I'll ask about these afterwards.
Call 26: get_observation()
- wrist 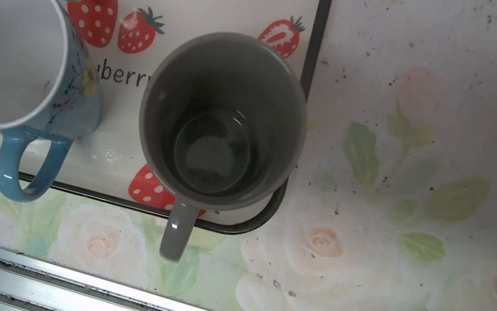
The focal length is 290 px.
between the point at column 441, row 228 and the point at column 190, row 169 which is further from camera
point at column 441, row 228
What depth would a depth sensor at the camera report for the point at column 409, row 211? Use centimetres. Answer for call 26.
28.3
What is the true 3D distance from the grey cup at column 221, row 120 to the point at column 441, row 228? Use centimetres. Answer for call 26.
20.4
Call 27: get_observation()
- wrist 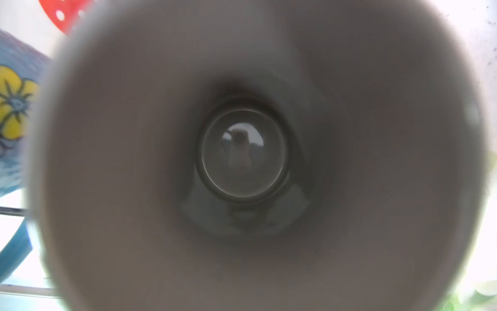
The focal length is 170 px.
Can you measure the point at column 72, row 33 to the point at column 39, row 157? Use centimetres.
3.1
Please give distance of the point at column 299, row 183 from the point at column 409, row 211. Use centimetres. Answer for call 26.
9.3
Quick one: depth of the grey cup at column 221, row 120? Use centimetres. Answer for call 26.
25.2
